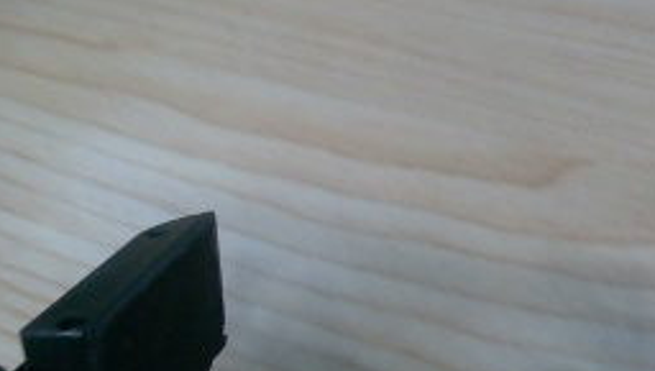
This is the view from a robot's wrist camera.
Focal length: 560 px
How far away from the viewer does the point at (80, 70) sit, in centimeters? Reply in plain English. The z-distance from the camera to the point at (80, 70) is 16.5cm.
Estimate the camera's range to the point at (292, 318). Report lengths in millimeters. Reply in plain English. The distance between the lens and the point at (292, 318) is 118mm.
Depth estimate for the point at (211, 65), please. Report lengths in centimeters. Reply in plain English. Measured from the camera, the point at (211, 65) is 16.5cm away.
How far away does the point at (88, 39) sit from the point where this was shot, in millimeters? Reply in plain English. The depth of the point at (88, 39) is 172mm.
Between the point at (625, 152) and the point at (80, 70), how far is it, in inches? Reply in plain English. The 3D distance between the point at (80, 70) and the point at (625, 152) comes to 5.9in.
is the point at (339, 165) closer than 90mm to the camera No.
